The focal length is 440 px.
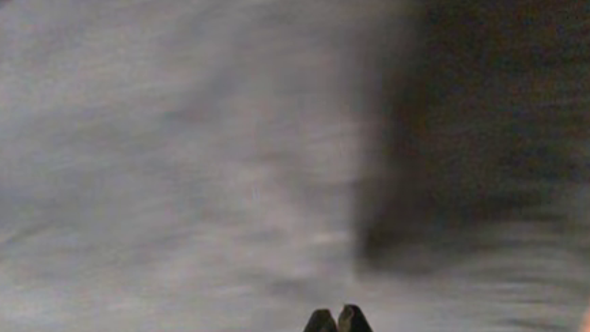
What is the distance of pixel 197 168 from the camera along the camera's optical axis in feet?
0.418

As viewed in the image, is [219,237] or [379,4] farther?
[219,237]

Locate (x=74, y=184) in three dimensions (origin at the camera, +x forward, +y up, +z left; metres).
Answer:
(0.140, -0.006, 0.067)

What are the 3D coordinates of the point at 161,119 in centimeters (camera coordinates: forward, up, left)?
(12.6, 1.3, 3.7)

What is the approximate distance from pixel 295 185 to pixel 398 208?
0.029 metres

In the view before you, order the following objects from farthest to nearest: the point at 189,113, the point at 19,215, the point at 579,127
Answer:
the point at 19,215 → the point at 189,113 → the point at 579,127

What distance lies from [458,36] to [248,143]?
0.195 feet

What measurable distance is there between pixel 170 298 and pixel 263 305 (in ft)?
0.103

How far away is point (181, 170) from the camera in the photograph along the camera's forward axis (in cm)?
12.9

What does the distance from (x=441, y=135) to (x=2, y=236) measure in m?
0.146

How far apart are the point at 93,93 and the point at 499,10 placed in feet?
0.353

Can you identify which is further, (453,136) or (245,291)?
(245,291)

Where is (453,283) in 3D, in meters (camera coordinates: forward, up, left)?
(0.118, -0.033, -0.044)

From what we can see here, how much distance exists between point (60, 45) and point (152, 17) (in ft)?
0.097

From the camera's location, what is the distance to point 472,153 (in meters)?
0.106

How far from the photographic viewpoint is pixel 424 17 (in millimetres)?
99

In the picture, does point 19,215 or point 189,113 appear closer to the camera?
point 189,113

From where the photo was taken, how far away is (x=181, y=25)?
0.116m

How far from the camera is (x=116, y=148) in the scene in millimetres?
133

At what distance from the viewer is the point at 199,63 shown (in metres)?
0.117

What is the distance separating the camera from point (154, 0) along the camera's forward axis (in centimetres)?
11.5

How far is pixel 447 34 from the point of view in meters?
0.099

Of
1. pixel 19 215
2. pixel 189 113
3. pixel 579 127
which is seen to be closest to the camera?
pixel 579 127
